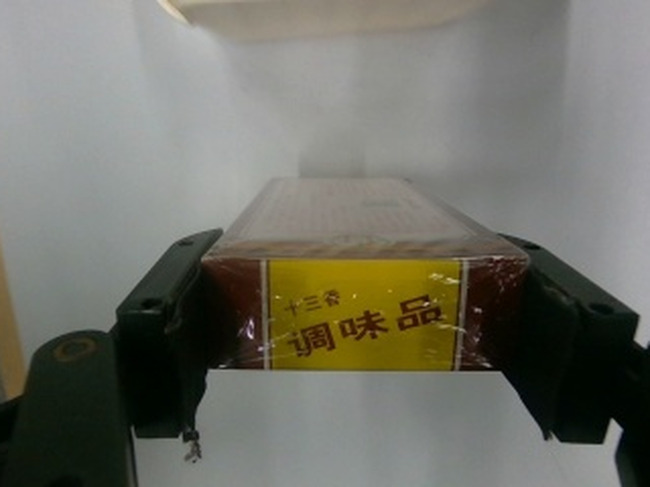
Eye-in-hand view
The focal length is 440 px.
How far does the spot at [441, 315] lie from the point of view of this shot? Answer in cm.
8.1
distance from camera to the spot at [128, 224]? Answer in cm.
23.1
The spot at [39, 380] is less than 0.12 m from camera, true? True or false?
True.
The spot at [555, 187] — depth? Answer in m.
0.227
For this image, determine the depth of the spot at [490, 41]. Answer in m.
0.210
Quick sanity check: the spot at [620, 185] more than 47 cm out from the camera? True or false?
False.
